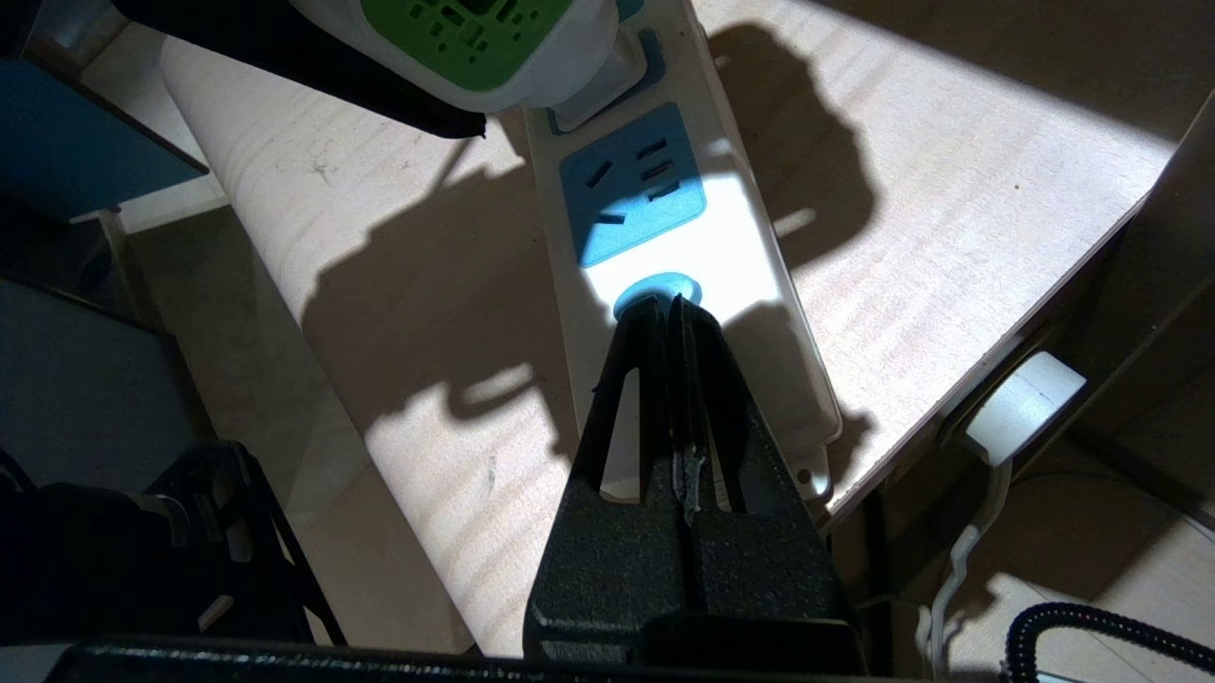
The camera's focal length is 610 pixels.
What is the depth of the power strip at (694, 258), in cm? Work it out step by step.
Actual size ≈ 5.1 cm
Endpoints: (559, 307), (772, 230)
Size in pixels = √((772 - 559)² + (307 - 230)²) = 226 px
Depth = focal length · actual size / size in pixels = 610 · 5.1 / 226 = 13.8 cm
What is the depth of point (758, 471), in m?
0.086
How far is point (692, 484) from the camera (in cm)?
8.5
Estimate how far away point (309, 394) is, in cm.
120.9
